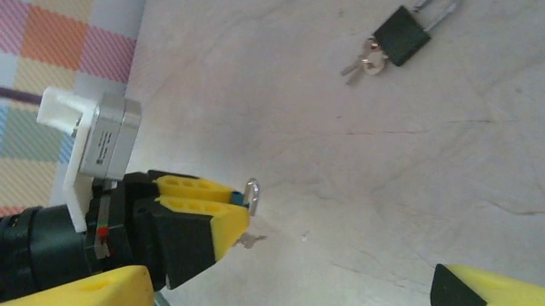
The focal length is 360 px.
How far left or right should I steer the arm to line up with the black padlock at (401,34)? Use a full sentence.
The left/right gap between the gripper fingers and the black padlock at (401,34) measures 7.5 cm right.
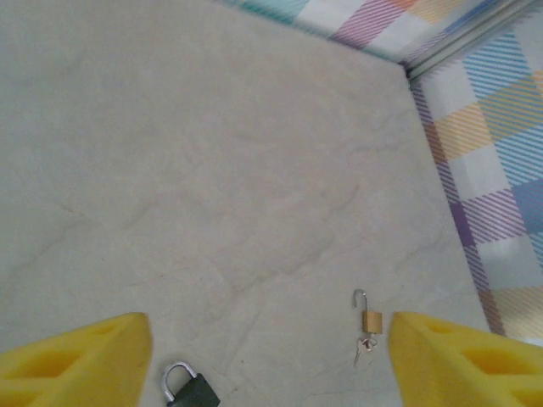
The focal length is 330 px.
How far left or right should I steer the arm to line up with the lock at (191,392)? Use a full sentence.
The left/right gap between the gripper fingers and the lock at (191,392) measures 5.7 cm left.
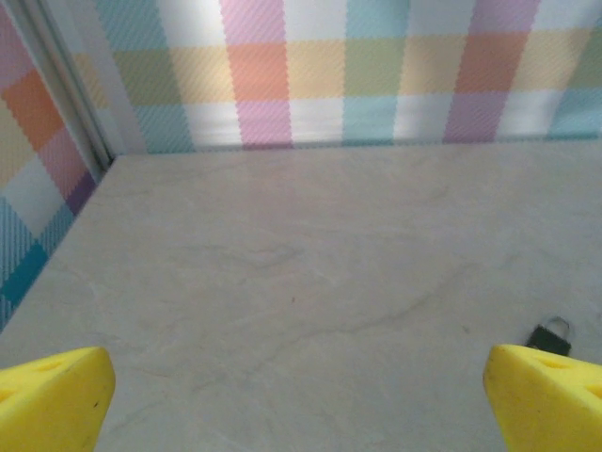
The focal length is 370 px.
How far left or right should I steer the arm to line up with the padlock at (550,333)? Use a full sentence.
The left/right gap between the gripper fingers and the padlock at (550,333) measures 24.3 cm right.
